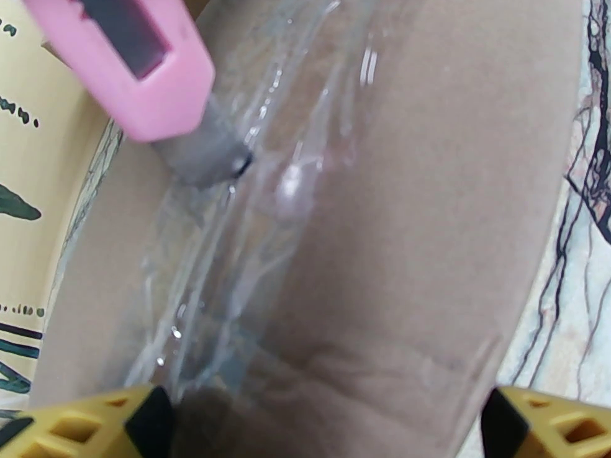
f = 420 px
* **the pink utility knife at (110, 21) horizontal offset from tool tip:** left by 3.3 cm
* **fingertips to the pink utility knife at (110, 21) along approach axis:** 0.9 cm
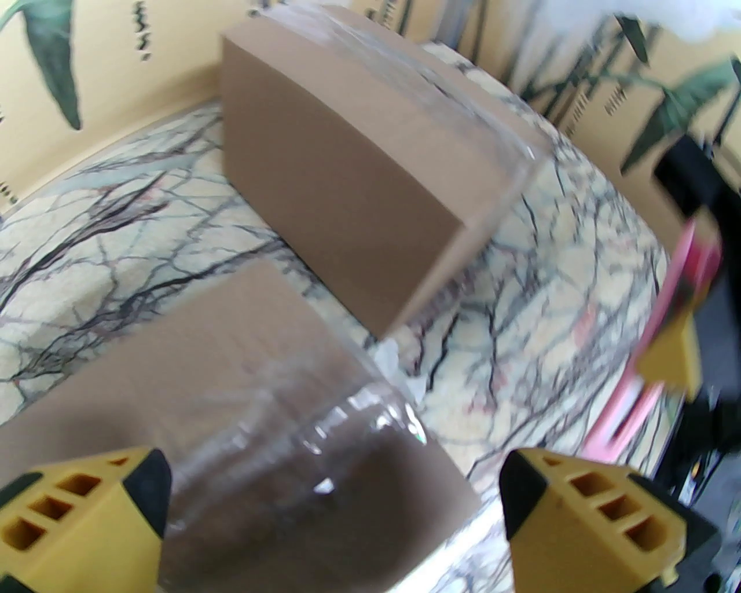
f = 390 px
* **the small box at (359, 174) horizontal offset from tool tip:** right by 2.5 cm
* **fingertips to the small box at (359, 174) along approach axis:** 15.6 cm
